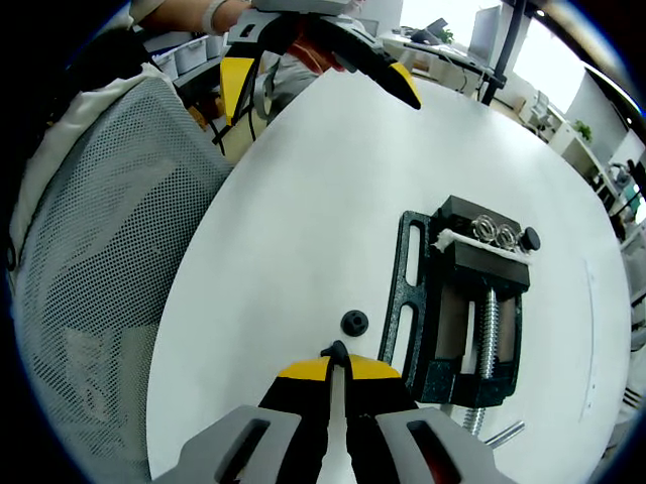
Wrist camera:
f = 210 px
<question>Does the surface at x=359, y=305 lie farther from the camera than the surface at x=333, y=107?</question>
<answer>no</answer>
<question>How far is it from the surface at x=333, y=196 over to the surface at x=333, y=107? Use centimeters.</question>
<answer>18.8cm</answer>
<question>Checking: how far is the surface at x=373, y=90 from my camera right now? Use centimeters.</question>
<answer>31.2cm</answer>
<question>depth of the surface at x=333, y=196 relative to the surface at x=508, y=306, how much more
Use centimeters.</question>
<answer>7.0cm</answer>
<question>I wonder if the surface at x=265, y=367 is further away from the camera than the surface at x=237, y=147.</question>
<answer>no</answer>
